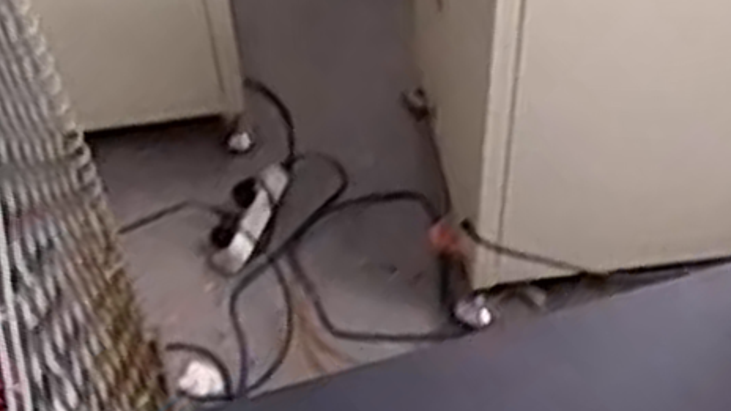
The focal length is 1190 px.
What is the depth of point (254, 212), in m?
1.707
